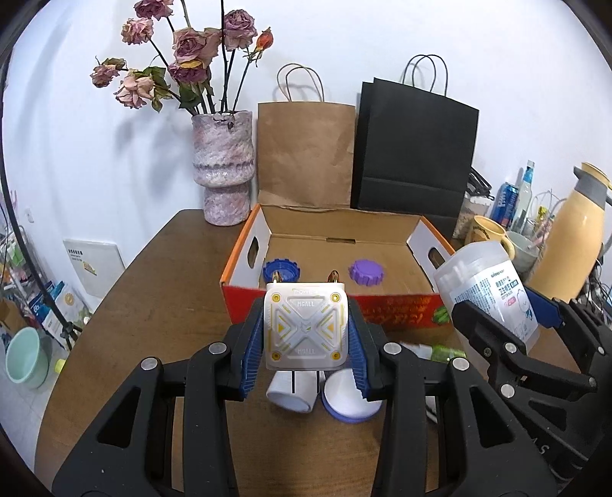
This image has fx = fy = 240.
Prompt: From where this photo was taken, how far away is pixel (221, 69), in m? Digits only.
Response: 0.401

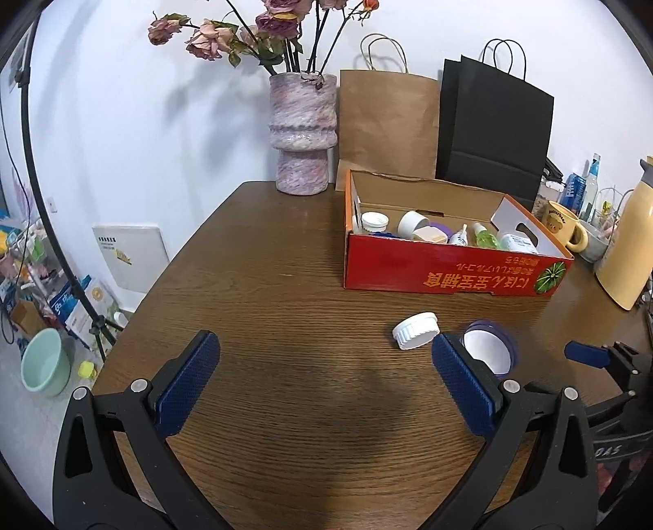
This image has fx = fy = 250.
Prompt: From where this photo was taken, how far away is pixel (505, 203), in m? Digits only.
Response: 0.393

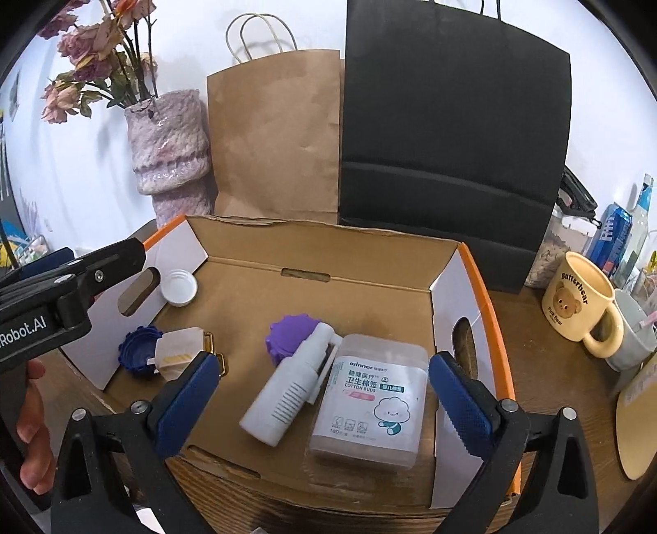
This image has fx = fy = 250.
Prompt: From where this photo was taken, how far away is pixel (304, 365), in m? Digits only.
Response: 0.167

